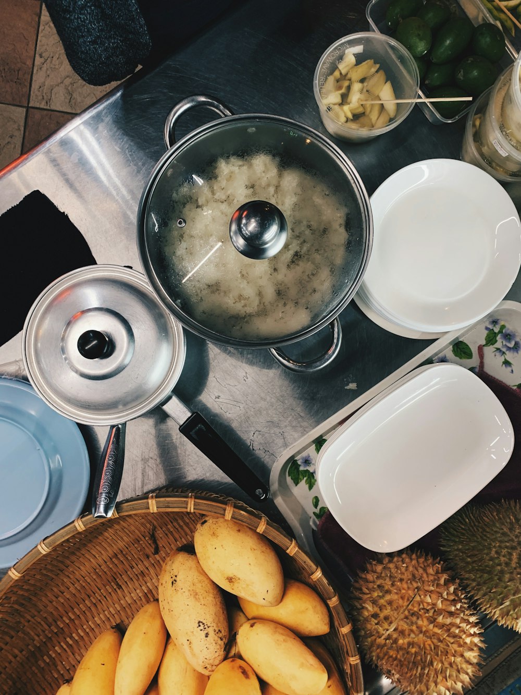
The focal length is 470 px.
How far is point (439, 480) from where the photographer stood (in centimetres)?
92

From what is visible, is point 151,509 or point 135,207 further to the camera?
point 135,207

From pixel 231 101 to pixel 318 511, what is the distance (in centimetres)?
84

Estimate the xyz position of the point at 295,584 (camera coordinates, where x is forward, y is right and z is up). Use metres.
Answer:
(0.83, 0.06, -0.42)

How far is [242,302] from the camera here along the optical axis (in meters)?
0.64

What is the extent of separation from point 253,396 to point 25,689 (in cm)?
66

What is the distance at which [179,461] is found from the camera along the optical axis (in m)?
0.94

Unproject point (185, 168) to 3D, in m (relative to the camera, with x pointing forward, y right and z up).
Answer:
(0.64, -0.10, 0.24)

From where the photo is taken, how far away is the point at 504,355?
39.6 inches

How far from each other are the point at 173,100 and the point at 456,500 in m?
0.94

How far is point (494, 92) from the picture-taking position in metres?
0.81

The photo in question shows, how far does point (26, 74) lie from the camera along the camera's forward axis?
1519mm

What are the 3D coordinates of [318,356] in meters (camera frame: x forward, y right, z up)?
(0.92, 0.11, -0.02)

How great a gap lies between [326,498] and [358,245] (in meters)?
0.50

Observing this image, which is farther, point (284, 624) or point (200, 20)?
point (200, 20)

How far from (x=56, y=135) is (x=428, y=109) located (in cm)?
71

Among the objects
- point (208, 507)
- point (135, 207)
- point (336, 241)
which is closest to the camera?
point (336, 241)

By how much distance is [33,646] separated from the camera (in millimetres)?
852

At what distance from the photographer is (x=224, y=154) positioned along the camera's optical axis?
641 millimetres

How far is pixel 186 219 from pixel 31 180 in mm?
456

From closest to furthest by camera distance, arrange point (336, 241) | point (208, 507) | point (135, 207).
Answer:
point (336, 241), point (208, 507), point (135, 207)

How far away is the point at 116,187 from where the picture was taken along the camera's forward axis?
0.92 m
